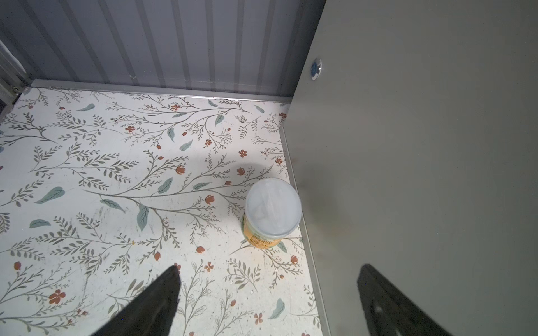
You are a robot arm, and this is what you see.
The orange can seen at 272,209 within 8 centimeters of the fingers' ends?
No.
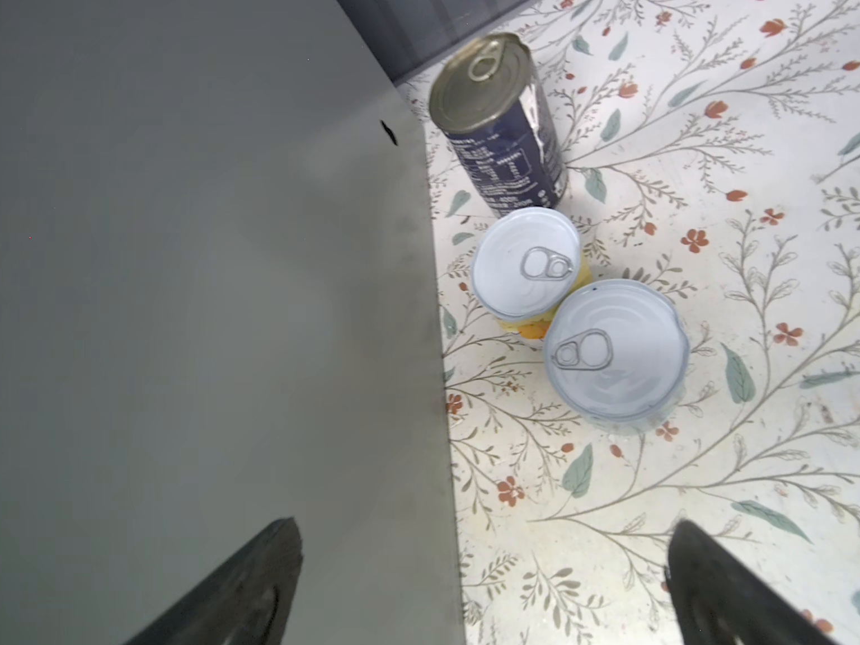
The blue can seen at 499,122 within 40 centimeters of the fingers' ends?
Yes.
